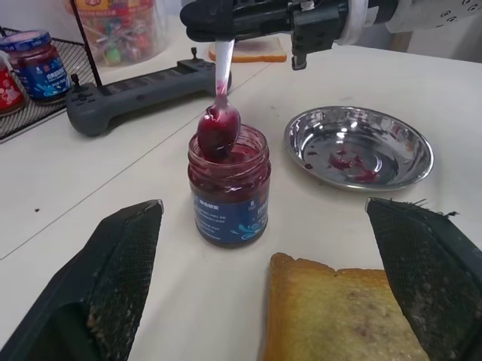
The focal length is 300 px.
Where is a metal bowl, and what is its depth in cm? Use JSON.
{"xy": [357, 148], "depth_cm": 31.9}
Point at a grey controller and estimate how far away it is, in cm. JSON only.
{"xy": [93, 105], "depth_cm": 34.0}
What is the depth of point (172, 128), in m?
0.36
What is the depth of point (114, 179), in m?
0.29
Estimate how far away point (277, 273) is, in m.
0.19
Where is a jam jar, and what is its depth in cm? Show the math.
Position in the image: (230, 188)
Endpoints: (193, 192), (269, 181)
Size in pixels = √((269 − 193)² + (192 − 181)²) = 77 px
Actual size ≈ 5.2 cm
Distance from the camera = focal length × actual size / size in pixels = 300 × 5.2 / 77 = 20.3 cm
